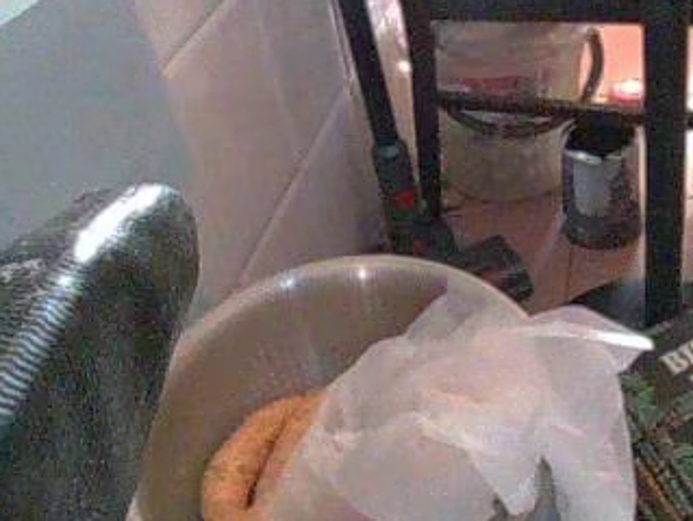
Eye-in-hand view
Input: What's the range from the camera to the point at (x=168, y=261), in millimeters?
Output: ~97 mm
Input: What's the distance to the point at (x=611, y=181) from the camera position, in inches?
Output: ~41.9 in
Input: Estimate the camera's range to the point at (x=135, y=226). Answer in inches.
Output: ~3.6 in
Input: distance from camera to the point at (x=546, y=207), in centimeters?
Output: ~119.3 cm
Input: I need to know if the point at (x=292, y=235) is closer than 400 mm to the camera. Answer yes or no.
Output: No
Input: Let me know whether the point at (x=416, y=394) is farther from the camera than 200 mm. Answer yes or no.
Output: Yes
